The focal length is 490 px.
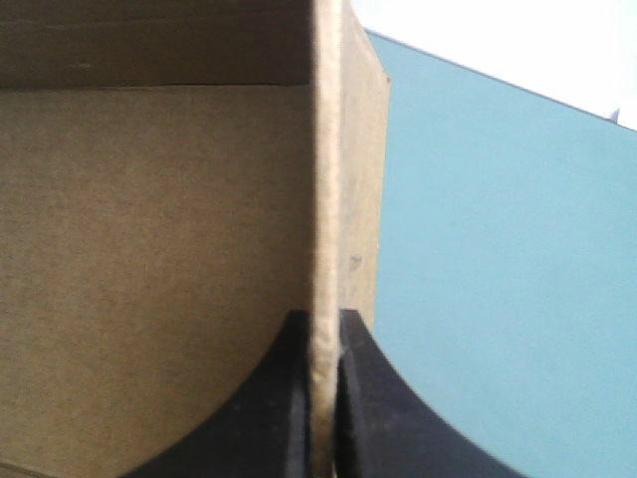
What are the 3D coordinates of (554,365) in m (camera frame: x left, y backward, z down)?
(-0.176, -0.369, 0.112)

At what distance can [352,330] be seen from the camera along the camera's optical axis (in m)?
0.10

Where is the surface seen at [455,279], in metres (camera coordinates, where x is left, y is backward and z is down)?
(-0.105, -0.376, 0.048)

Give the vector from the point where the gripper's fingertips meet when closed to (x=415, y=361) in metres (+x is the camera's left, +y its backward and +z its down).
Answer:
(-0.069, -0.234, 0.073)

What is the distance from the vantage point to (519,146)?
1.354 feet

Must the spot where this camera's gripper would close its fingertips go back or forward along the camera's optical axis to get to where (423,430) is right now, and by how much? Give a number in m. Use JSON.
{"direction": "back", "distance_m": 0.051}

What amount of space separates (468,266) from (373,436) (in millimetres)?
330

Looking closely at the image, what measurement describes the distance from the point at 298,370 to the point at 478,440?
0.31 m

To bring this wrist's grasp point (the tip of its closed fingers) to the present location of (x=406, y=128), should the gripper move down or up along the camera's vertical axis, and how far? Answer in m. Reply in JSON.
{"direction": "up", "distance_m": 0.103}

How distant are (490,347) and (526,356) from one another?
28 millimetres

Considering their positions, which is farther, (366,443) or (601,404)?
(601,404)

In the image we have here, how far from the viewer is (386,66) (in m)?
0.41

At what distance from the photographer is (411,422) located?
0.241ft

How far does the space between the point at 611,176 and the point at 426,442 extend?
0.42 meters

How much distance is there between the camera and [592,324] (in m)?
0.38

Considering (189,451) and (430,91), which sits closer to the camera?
(189,451)

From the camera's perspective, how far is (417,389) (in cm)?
35.1

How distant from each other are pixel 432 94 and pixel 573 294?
19.5cm

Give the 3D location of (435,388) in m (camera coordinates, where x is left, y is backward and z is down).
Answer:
(-0.084, -0.353, 0.123)

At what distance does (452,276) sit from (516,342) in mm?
66

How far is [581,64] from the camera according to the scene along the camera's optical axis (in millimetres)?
452

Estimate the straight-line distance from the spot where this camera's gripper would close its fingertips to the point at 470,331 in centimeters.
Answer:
27.5

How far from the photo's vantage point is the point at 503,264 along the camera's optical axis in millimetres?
384

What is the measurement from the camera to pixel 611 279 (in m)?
0.39

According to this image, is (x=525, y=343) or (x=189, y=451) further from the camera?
(x=525, y=343)
